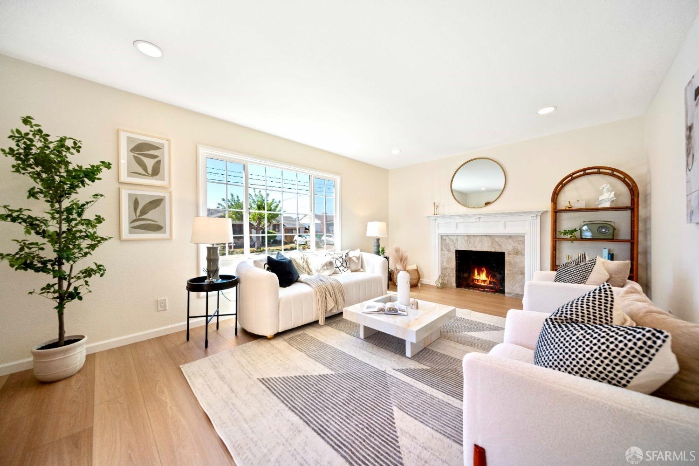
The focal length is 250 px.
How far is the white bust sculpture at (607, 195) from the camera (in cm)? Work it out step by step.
Endpoints: (606, 183), (606, 207)
Actual size ≈ 29.9 cm
Size in the image = 207 - 183 = 24 px
Depth = focal length · actual size / size in the image = 250 · 29.9 / 24 = 311.5 cm
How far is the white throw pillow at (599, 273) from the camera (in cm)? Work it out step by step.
Endpoints: (600, 256), (588, 285)
Actual size ≈ 27.0 cm
Size in the image = √((600 - 588)² + (285 - 256)²) = 31 px
Depth = focal length · actual size / size in the image = 250 · 27.0 / 31 = 217.7 cm
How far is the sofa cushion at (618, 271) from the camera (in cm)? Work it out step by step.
Endpoints: (601, 263), (631, 263)
Actual size ≈ 26.1 cm
Size in the image = 631 - 601 = 30 px
Depth = focal length · actual size / size in the image = 250 · 26.1 / 30 = 217.5 cm
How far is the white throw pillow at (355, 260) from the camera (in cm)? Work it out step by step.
Endpoints: (355, 250), (357, 271)
Actual size ≈ 33.4 cm
Size in the image = √((357 - 355)² + (271 - 250)²) = 21 px
Depth = focal length · actual size / size in the image = 250 · 33.4 / 21 = 397.6 cm
